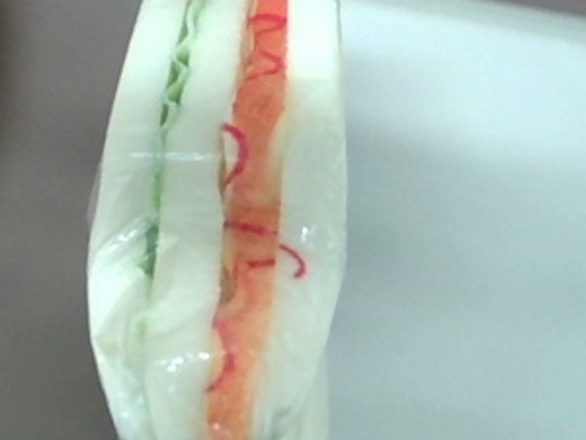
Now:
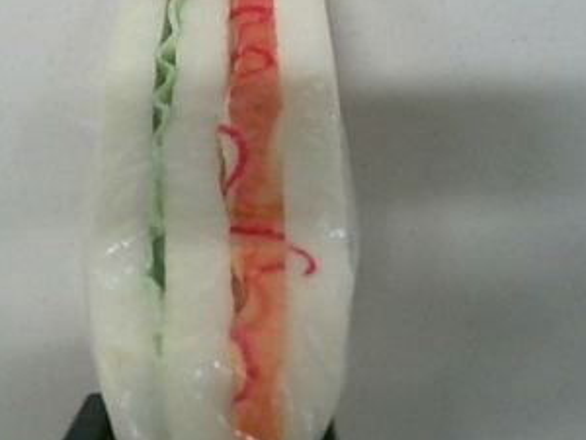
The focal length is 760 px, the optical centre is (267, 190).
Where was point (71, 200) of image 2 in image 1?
[467, 301]
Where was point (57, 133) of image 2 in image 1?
[474, 265]
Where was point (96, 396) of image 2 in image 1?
on the gripper
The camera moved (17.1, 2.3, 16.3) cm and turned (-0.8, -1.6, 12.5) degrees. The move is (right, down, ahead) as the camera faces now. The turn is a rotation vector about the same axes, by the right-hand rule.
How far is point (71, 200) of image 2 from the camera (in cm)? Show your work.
Match in image 1: (467, 301)
Lens distortion: small
Corrected for the turn = (467, 301) rotated by (0.8, 1.6, -12.5) degrees = (508, 243)
Parallax in x = 508 - 71 = 437 px
Pixels from centre = 508 - 267 = 241 px
Depth = (focal length * move right - pixels from centre * move ahead) / parallax = (760 * 17.1 - 241 * 16.3) / 437 = (12996 - 3928.3) / 437 = 9067.7 / 437 = 20.7 cm
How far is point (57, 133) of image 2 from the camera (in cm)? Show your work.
Match in image 1: (474, 265)
Lens distortion: small
Corrected for the turn = (474, 265) rotated by (0.8, 1.6, -12.5) degrees = (507, 206)
Parallax in x = 507 - 57 = 450 px
Pixels from centre = 507 - 267 = 240 px
Depth = (focal length * move right - pixels from centre * move ahead) / parallax = (760 * 17.1 - 240 * 16.3) / 450 = (12996 - 3912) / 450 = 9084 / 450 = 20.2 cm
